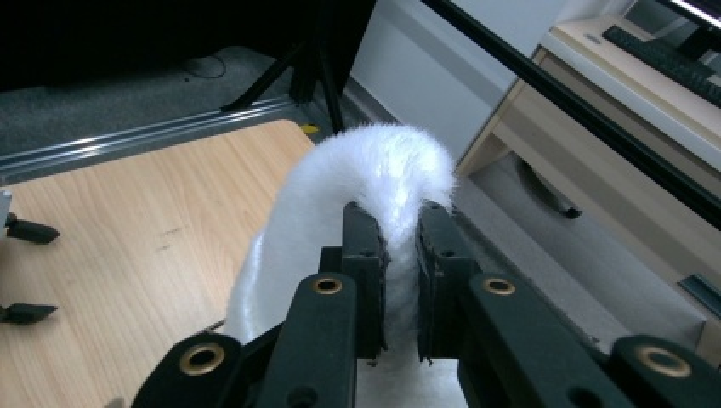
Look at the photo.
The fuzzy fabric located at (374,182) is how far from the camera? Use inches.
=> 4.5 in
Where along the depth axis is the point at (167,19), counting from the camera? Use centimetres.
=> 135.5 cm
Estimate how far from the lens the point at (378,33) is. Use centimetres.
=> 156.5 cm
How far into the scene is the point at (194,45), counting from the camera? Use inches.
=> 59.3 in
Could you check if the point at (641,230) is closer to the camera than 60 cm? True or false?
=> False
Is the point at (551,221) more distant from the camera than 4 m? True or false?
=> False
